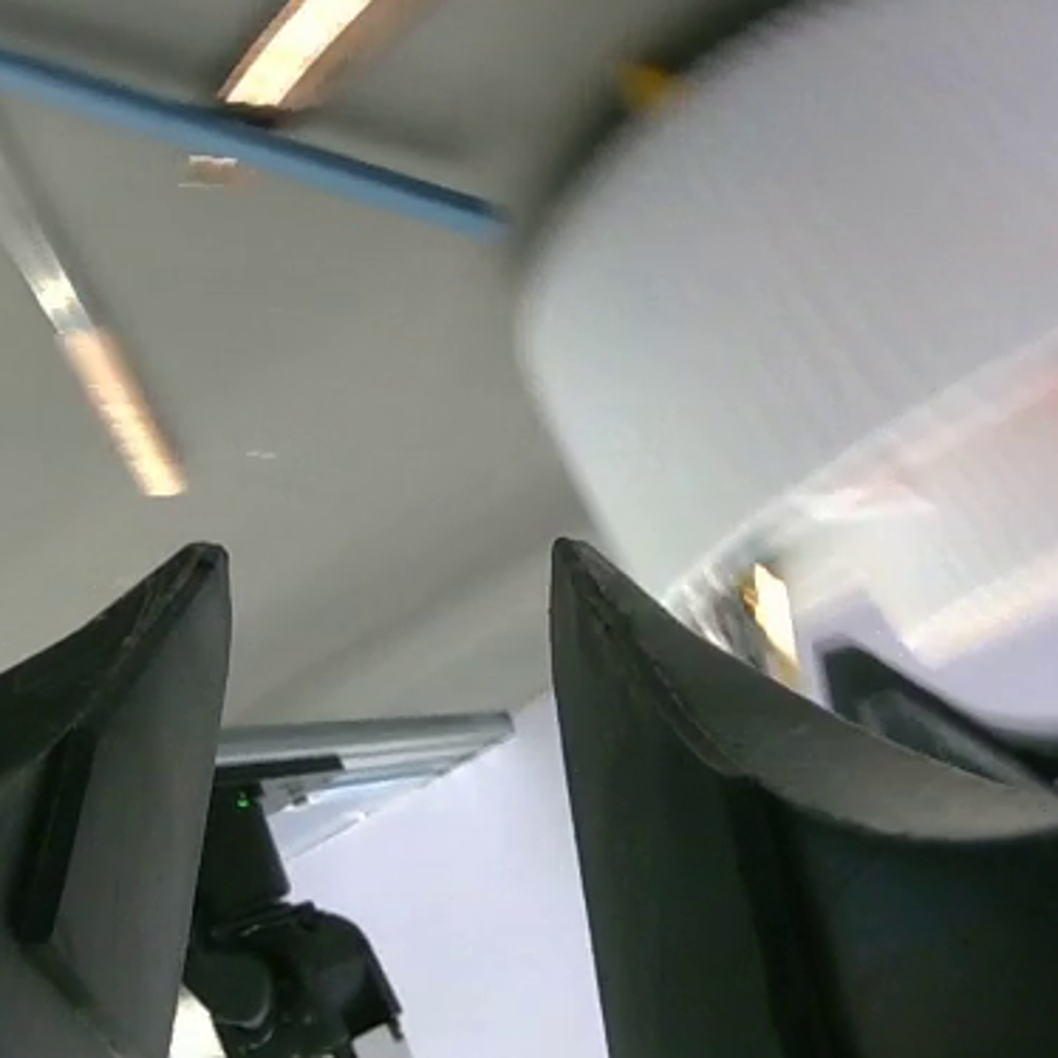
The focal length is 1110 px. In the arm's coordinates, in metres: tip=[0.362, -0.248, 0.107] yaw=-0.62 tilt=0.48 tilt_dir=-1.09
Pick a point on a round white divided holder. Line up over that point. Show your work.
Round white divided holder: pixel (858, 261)
Where the gripper would land: (169, 119)
Error right in the picture: about 0.094 m
Error up in the picture: about -0.010 m
Picture right, in the arm's axes = (cos(yaw), sin(yaw)) = (cos(-0.62), sin(-0.62)) = (0.814, -0.581)
Picture up, in the arm's axes = (-sin(yaw), cos(yaw)) = (0.581, 0.814)
Move = error right * picture right + error up * picture up = 0.094 * (0.814, -0.581) + (-0.010) * (0.581, 0.814) = (0.071, -0.063) m
Goal = tip + move = (0.362, -0.248) + (0.071, -0.063) = (0.433, -0.311) m
Length of the move = sqrt(0.071^2 + (-0.063)^2) = 0.095 m
Lined up to begin with (within 0.02 m)? 0.095 >= 0.02, so no
